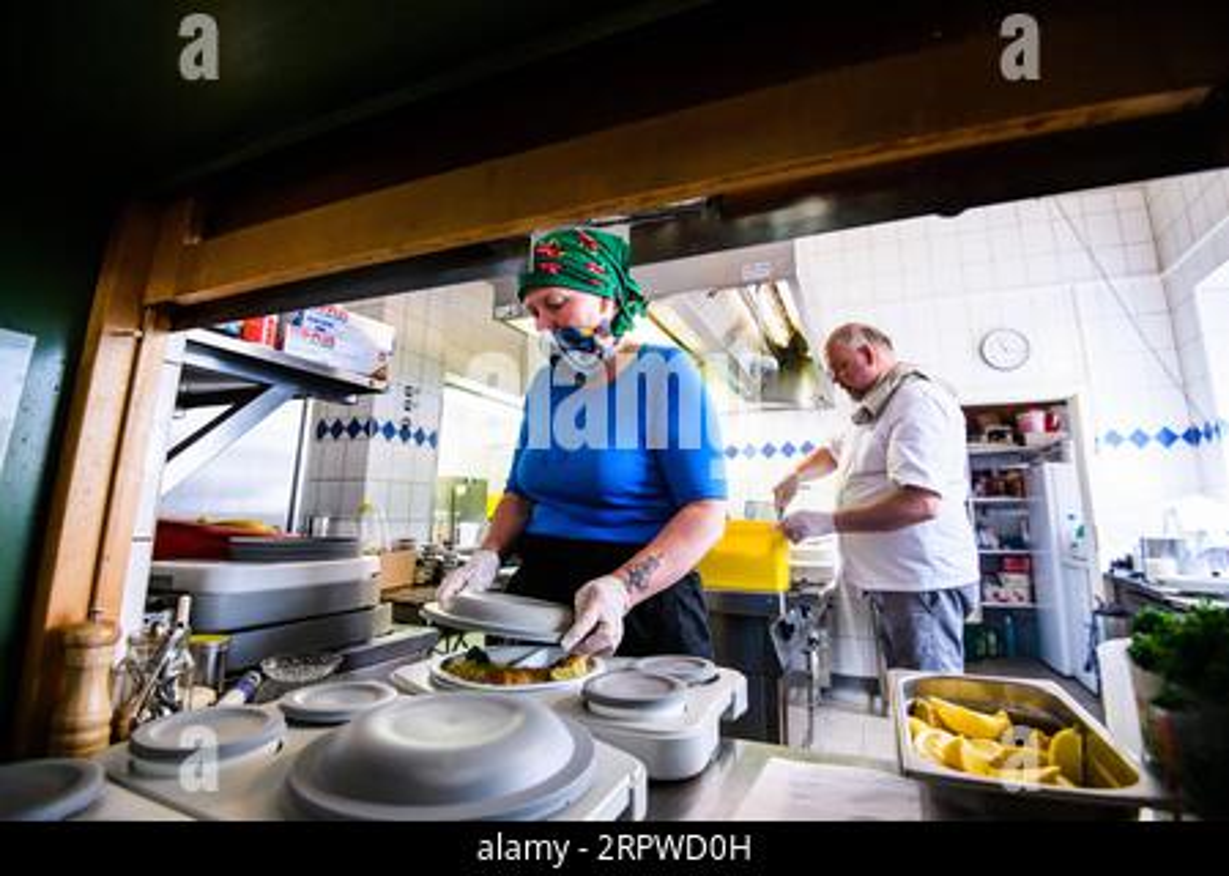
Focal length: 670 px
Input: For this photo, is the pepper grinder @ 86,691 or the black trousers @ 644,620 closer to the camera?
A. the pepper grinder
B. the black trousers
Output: A.
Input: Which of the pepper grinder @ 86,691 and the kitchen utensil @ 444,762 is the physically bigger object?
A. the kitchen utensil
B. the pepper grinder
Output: A.
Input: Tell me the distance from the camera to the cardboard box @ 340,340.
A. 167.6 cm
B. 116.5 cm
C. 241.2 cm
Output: A.
